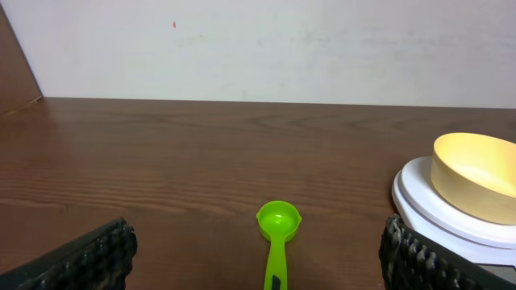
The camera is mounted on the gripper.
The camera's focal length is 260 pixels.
With the gripper as reference, the pale yellow bowl at (473, 160) sits to the right.
With the gripper as reference, the white scale at (480, 240) sits to the right.
Pointing the TCP at the white scale at (480, 240) means moving it in the image down.
